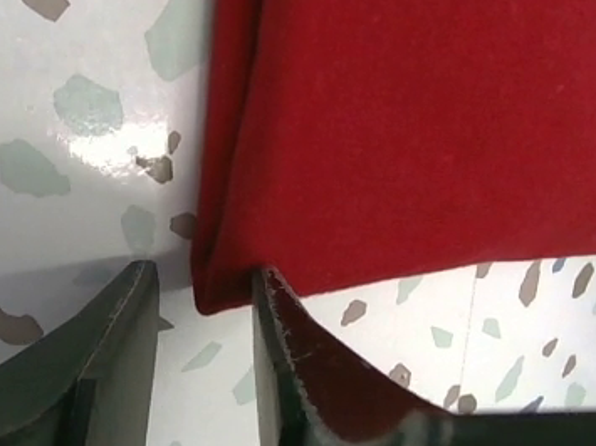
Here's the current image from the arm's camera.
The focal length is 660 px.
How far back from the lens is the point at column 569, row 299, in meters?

The point at column 569, row 299 sits about 0.283 m away.

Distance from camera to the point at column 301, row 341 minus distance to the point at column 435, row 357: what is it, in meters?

That's about -0.136 m.

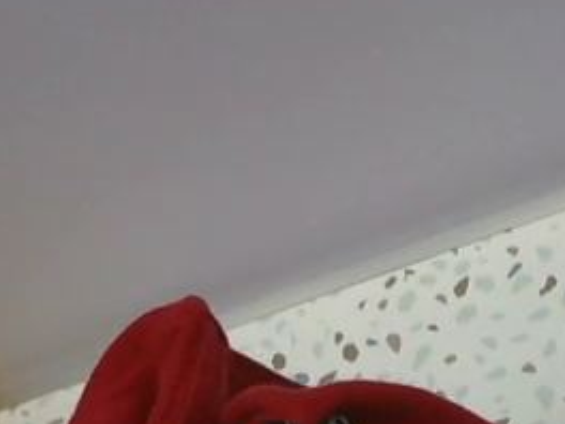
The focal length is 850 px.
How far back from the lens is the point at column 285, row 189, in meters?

The point at column 285, row 189 sits about 0.722 m away.

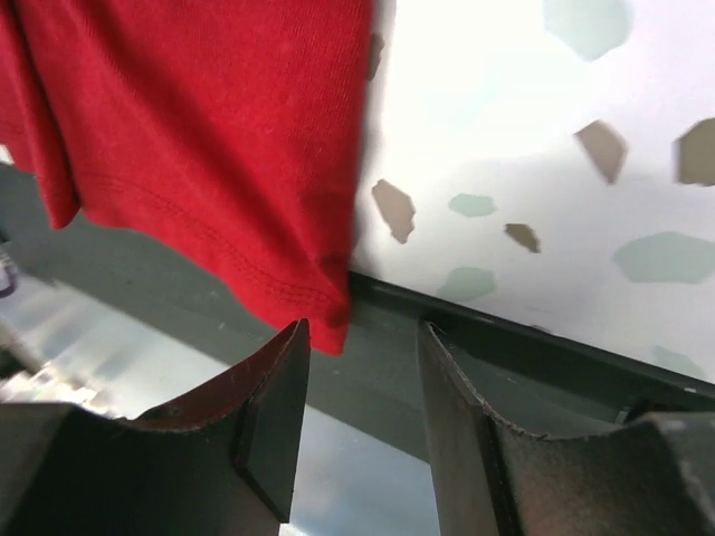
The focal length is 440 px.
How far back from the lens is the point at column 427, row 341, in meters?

The point at column 427, row 341 sits about 0.127 m away.

